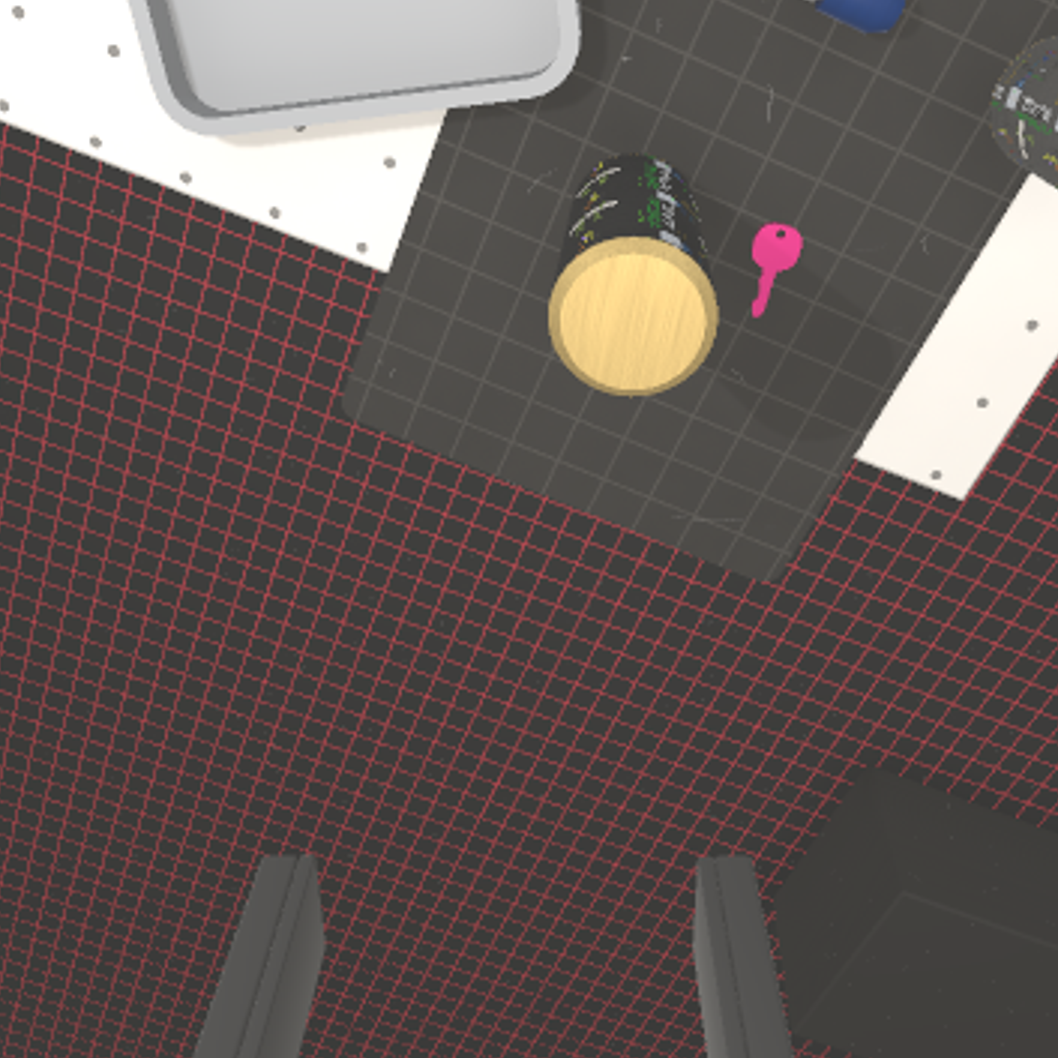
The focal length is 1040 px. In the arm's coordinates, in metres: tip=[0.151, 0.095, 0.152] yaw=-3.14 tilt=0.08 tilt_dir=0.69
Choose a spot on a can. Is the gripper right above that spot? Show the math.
Can: at (633, 280)
Where the gripper would land: (587, 290)
Gap right in the image ≈ 0.014 m
Gap up in the image ≈ 0.004 m
Image right, in the arm's axes = (cos(yaw), sin(yaw)) = (cos(-3.14), sin(-3.14)) = (-1.000, -0.002)
Image up, in the arm's axes = (-sin(yaw), cos(yaw)) = (0.002, -1.000)
Move = gap right · image right + gap up · image up = 0.014 · (-1.000, -0.002) + 0.004 · (0.002, -1.000) = (-0.014, -0.004) m
Target = tip + move = (0.151, 0.095) + (-0.014, -0.004) = (0.137, 0.091) m
Length of the move = √((-0.014)² + (-0.004)²) = 0.015 m
Lined up (within 0.02 m)? 0.015 < 0.02, so yes
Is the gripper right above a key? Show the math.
Key: at (771, 256)
Where the gripper would land: (587, 290)
Gap right in the image ≈ 0.073 m
Gap up in the image ≈ -0.027 m (measured parallel to the ground, though from here the point appears above the landing spot)
Image right, in the arm's axes = (cos(yaw), sin(yaw)) = (cos(-3.14), sin(-3.14)) = (-1.000, -0.002)
Image up, in the arm's axes = (-sin(yaw), cos(yaw)) = (0.002, -1.000)
Move = gap right · image right + gap up · image up = 0.073 · (-1.000, -0.002) + (-0.027) · (0.002, -1.000) = (-0.073, 0.027) m
Target = tip + move = (0.151, 0.095) + (-0.073, 0.027) = (0.078, 0.122) m
Length of the move = √((-0.073)² + 0.027²) = 0.078 m
Lined up (within 0.02 m)? 0.078 ≥ 0.02, so no
